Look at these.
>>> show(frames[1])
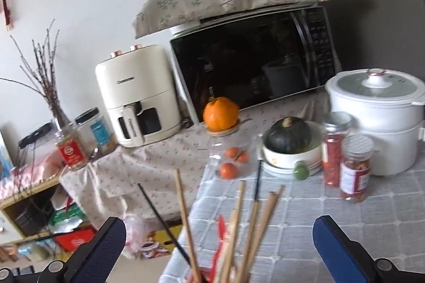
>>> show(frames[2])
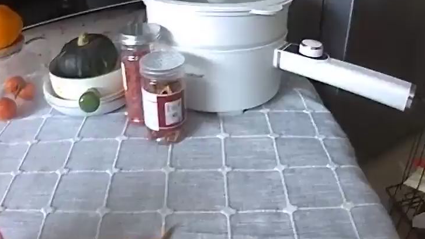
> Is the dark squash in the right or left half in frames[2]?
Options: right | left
left
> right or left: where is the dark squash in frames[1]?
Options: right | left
right
